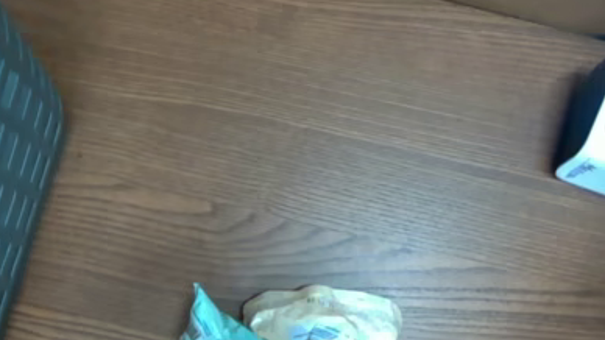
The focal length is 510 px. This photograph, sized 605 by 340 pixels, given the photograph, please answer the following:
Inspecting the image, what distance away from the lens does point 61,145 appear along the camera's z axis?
18.17 inches

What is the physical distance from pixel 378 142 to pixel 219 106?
0.153 m

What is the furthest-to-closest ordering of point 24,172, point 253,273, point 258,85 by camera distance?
point 258,85
point 253,273
point 24,172

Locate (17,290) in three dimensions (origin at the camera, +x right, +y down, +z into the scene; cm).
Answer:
(-24.5, 10.4, 43.0)

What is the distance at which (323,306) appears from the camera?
411mm

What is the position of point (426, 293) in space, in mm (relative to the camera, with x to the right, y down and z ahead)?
(113, 113, 453)

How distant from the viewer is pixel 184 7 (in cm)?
50.5

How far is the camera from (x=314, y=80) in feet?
1.625

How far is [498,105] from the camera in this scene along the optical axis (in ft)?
1.642

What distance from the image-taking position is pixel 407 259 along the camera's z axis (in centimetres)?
45.9

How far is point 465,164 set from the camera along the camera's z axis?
1.589 feet

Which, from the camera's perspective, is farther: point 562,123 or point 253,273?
point 562,123

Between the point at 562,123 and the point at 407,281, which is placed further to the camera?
the point at 562,123

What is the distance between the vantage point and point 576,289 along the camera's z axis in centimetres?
46.1

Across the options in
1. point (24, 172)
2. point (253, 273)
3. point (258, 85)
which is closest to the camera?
point (24, 172)

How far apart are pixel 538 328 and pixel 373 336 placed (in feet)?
0.543

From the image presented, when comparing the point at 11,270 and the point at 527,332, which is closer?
the point at 11,270

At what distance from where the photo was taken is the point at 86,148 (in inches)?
18.38

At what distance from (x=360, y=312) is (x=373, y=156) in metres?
0.147

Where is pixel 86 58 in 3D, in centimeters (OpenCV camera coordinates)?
(-20.2, -10.4, 48.8)

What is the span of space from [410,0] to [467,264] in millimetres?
267

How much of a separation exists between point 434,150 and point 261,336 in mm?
237

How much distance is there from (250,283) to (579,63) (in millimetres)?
394
